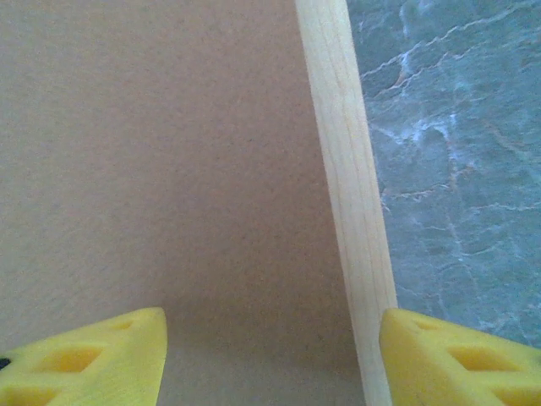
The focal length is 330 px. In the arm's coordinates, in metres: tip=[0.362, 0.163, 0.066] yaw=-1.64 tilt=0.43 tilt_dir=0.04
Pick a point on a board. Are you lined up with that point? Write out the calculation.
Board: pixel (168, 152)
Going straight down, the gripper lands at: (278, 297)
Error right in the image ≈ -0.041 m
Error up in the image ≈ 0.051 m
Image right, in the arm's axes = (cos(yaw), sin(yaw)) = (cos(-1.64), sin(-1.64)) = (-0.069, -0.998)
Image up, in the arm's axes = (-sin(yaw), cos(yaw)) = (0.998, -0.069)
Move = error right × image right + error up × image up = -0.041 × (-0.069, -0.998) + 0.051 × (0.998, -0.069) = (0.054, 0.037) m
New position = tip + move = (0.362, 0.163) + (0.054, 0.037) = (0.416, 0.200) m
Length of the move = √(0.054² + 0.037²) = 0.065 m
Lined up (within 0.02 m)? 0.065 ≥ 0.02, so no
